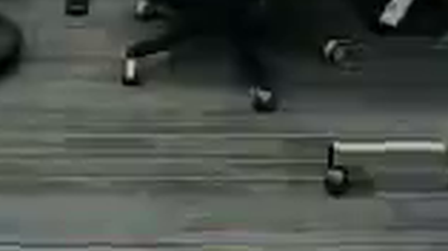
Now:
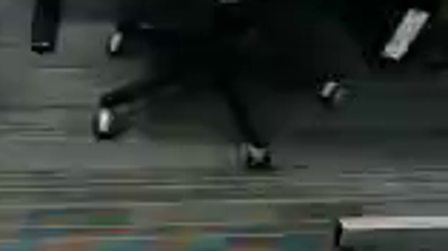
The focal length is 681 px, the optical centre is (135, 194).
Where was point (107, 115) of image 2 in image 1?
[133, 64]
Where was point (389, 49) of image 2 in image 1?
[386, 16]
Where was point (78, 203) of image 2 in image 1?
[107, 134]
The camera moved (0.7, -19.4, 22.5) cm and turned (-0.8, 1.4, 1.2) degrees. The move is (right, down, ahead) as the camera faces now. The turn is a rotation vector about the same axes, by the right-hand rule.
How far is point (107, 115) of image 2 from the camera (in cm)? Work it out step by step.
In image 1: (133, 64)
Lens distortion: small
Without the rotation = (133, 64) rotated by (0.8, -1.4, -1.2) degrees = (113, 54)
Disparity in y = 54 - 115 = -61 px
Pixels from centre = 54 - 194 = -140 px
Depth = (focal length × move down - pixels from centre × move ahead) / disparity = (681 × (-19.4) - (-140) × 22.5) / (-61) = (-13211.4 - (-3150)) / (-61) = -10061.4 / (-61) = 164.9 cm
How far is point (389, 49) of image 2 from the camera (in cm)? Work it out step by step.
In image 1: (386, 16)
Lens distortion: small
Without the rotation = (386, 16) rotated by (0.8, -1.4, -1.2) degrees = (364, 2)
Disparity in y = 2 - 49 = -47 px
Pixels from centre = 2 - 194 = -192 px
Depth = (focal length × move down - pixels from centre × move ahead) / disparity = (681 × (-19.4) - (-192) × 22.5) / (-47) = (-13211.4 - (-4320)) / (-47) = -8891.4 / (-47) = 189.2 cm
